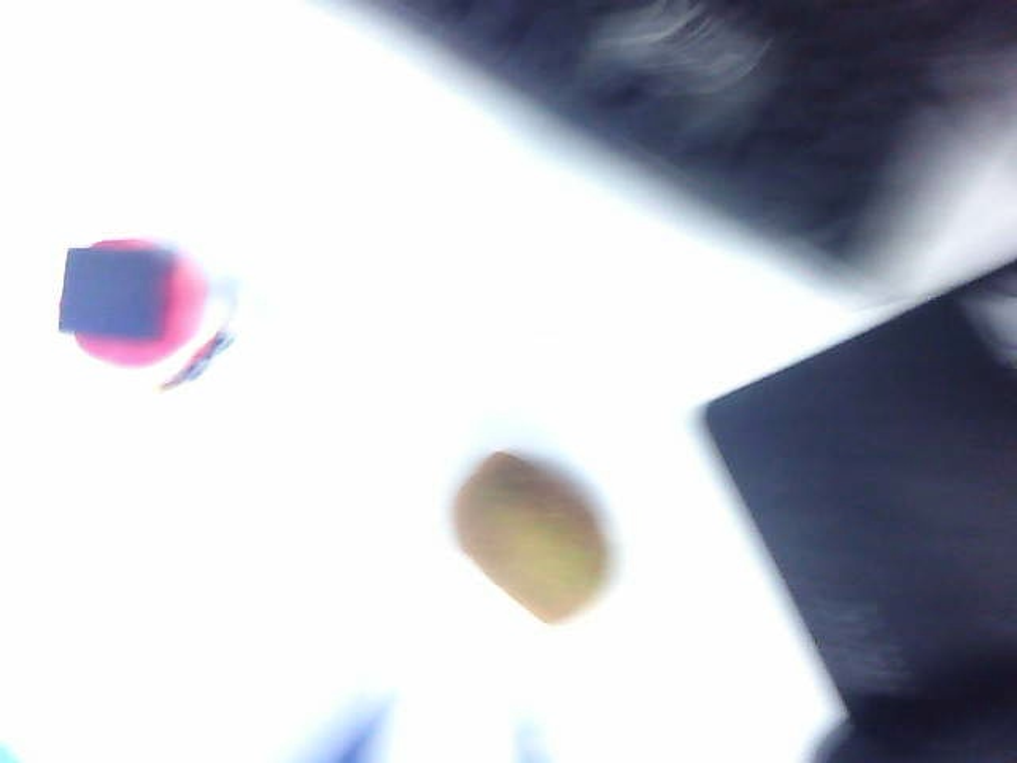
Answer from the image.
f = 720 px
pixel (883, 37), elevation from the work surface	36mm
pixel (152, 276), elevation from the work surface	53mm
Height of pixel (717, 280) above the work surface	0mm
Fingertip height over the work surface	202mm
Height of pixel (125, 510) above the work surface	0mm
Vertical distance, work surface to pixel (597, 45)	26mm
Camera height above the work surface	301mm
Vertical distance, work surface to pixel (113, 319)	53mm
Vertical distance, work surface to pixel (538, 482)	43mm
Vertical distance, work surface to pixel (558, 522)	51mm
